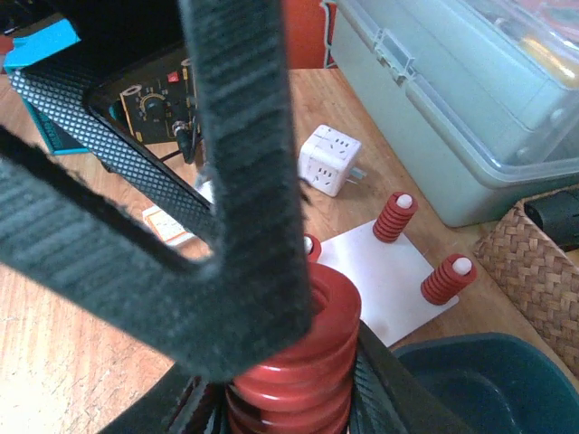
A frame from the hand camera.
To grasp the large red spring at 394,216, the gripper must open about 2.8 centimetres.
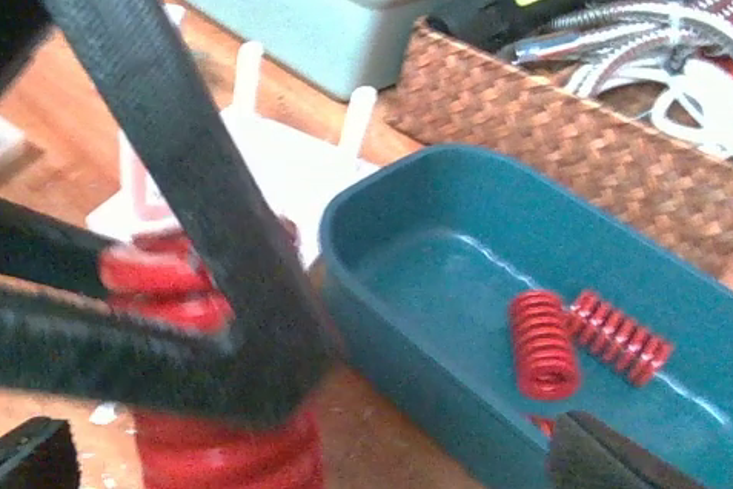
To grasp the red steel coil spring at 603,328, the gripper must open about 2.7 centimetres.
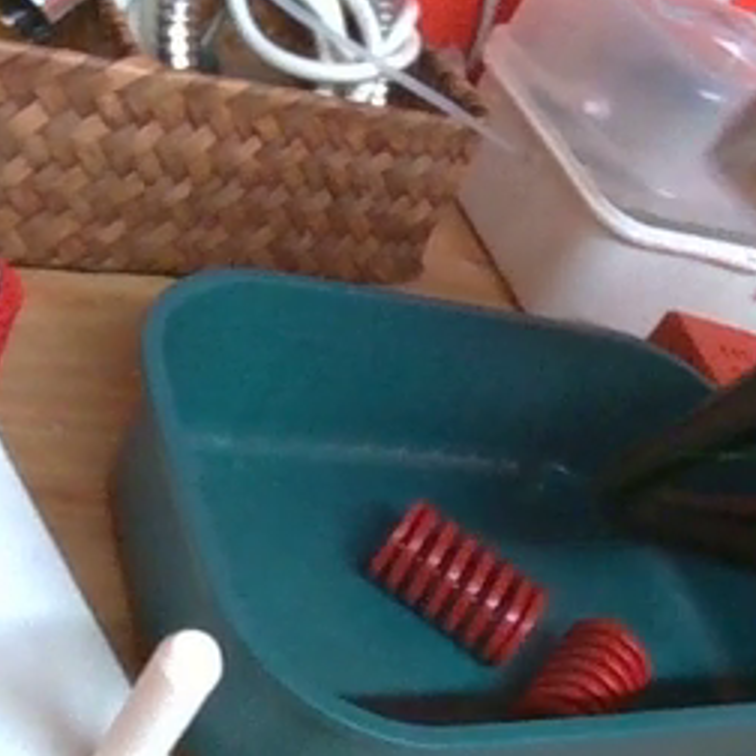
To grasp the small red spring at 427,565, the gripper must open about 3.0 centimetres.
